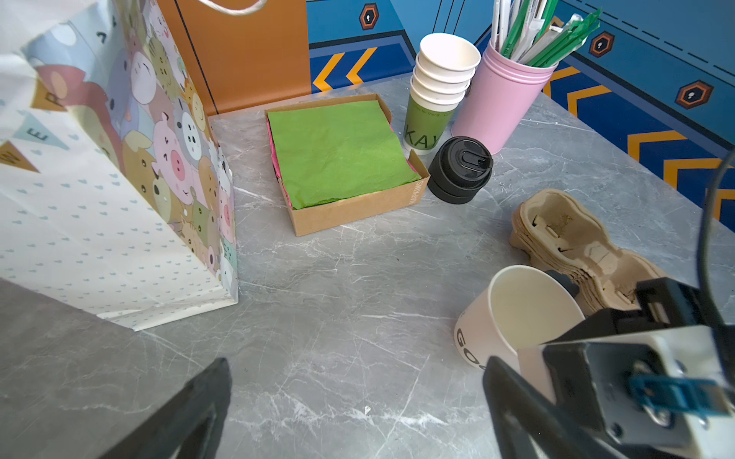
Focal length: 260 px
Question: Where would the cup land, bottom or top, once the image is given a quarter-turn clockwise?
Answer: Bottom

Question: Fill the blank with right or left so the sentence is incorrect for the camera view: 'The gripper is not to the ___ of the cup.'
Answer: Left

Question: A stop to keep the round black lid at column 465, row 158 from being shoved away by the gripper should go on which side of the round black lid, left or right, in the camera's view?
Answer: Right

Question: In the camera image, does the round black lid fail to be on the gripper's left?
Answer: Yes

